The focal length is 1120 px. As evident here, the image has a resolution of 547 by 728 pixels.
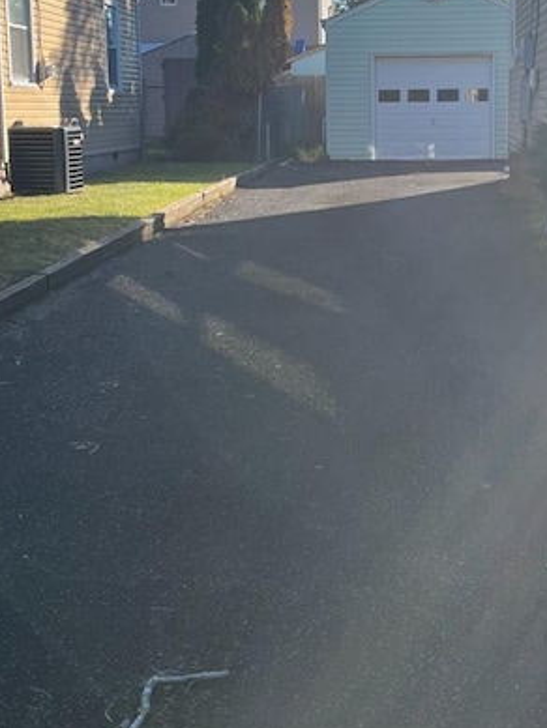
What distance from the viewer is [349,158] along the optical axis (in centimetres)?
2466

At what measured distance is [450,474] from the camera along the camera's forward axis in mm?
4691

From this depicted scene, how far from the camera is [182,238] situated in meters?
11.8

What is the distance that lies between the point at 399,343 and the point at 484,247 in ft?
14.1

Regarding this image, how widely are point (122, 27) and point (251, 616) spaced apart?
20360 mm

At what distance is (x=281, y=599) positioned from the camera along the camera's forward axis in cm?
361

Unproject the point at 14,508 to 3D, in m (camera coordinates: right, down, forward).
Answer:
(-1.00, 0.55, 4.46)

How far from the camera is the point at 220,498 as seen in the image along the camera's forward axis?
4482 mm

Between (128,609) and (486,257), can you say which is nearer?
(128,609)

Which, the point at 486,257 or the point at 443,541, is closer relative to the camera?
the point at 443,541

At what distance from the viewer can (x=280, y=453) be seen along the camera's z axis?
16.4ft

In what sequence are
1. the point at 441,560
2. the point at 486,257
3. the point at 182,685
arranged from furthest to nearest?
the point at 486,257, the point at 441,560, the point at 182,685

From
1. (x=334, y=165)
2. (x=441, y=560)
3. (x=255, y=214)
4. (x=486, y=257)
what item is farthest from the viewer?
(x=334, y=165)

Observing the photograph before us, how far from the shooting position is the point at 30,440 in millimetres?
5258

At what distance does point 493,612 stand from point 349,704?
26.7 inches

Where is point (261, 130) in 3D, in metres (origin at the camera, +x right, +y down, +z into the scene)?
(-0.26, -5.16, 24.48)

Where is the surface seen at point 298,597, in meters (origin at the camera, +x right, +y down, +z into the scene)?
(0.08, 0.74, 3.62)

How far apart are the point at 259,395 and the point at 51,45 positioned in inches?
528

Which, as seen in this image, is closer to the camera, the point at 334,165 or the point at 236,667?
the point at 236,667

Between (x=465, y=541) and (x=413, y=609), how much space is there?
0.57 metres

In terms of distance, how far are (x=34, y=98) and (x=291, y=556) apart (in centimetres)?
1424

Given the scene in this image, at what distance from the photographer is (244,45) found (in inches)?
940

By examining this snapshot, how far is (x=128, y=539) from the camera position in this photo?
4.12 meters
